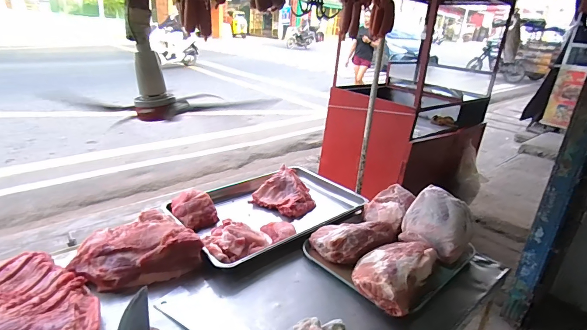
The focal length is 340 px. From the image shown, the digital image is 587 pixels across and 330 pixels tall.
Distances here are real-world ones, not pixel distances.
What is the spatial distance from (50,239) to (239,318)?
198.2 centimetres

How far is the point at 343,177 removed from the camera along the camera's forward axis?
210.8 cm

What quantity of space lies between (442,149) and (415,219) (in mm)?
1267

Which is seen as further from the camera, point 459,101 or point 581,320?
point 459,101

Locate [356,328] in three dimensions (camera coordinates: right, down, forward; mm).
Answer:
(132, 345, 718)

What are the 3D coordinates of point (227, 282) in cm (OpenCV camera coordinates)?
(-16.5, 29.5, 85.3)

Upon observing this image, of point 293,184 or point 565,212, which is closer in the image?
point 293,184

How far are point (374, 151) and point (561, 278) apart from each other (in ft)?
3.617

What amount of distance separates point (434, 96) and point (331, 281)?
1.715m

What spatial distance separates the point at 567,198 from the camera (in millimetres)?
1401

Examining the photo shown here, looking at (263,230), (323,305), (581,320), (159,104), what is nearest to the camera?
(159,104)

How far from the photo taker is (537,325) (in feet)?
5.292

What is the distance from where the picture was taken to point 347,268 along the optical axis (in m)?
0.861

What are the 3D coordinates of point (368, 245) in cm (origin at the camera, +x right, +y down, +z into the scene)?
(19.8, 21.2, 89.4)

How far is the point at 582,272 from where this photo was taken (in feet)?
5.477

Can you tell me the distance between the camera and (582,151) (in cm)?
131.1

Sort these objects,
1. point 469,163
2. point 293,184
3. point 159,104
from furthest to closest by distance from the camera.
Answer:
point 469,163
point 293,184
point 159,104

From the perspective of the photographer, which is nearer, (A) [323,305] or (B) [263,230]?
(A) [323,305]

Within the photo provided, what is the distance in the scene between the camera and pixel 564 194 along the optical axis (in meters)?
1.399

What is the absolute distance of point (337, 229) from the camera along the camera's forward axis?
3.019ft

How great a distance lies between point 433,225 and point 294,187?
0.481 metres

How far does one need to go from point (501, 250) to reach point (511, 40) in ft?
4.321

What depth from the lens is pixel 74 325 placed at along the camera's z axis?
628 millimetres
